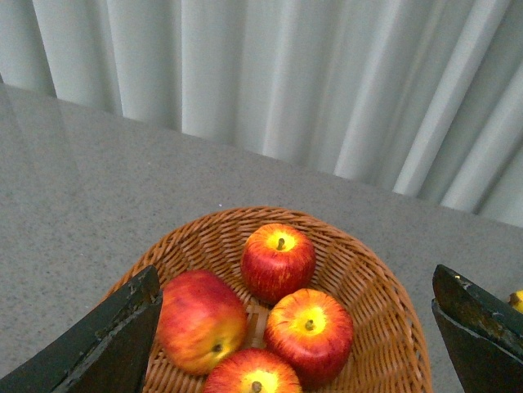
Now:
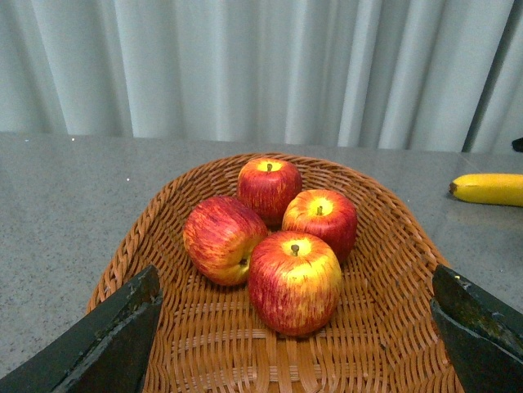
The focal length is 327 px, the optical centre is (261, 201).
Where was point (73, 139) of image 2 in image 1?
[123, 124]
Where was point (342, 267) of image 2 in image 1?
[329, 386]
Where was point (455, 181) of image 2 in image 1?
[519, 293]
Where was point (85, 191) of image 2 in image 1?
[109, 195]
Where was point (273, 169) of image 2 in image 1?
[284, 246]
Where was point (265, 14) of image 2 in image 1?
[344, 29]
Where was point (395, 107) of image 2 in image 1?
[474, 165]
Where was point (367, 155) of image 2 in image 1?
[423, 212]
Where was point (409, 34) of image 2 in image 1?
[519, 85]
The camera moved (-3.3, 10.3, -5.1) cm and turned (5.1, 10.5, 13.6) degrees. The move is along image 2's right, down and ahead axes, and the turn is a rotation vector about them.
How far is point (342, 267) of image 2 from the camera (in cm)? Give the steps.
Match in image 1: (329, 386)
Lens distortion: small
Corrected for the turn = (329, 386) rotated by (-5.1, -10.5, -13.6) degrees = (316, 404)
Disparity in y = 404 - 267 = 137 px
Pixels from centre = 404 - 201 = 203 px
Depth = (focal length * move down - pixels from centre * move ahead) / disparity = (327 * 10.3 - 203 * (-5.1)) / 137 = (3368.1 - (-1035.3)) / 137 = 4403.4 / 137 = 32.1 cm
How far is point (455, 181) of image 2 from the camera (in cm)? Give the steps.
Match in image 1: (519, 293)
Lens distortion: small
Corrected for the turn = (519, 293) rotated by (-5.1, -10.5, -13.6) degrees = (453, 261)
Disparity in y = 261 - 181 = 80 px
Pixels from centre = 261 - 201 = 60 px
Depth = (focal length * move down - pixels from centre * move ahead) / disparity = (327 * 10.3 - 60 * (-5.1)) / 80 = (3368.1 - (-306)) / 80 = 3674.1 / 80 = 45.9 cm
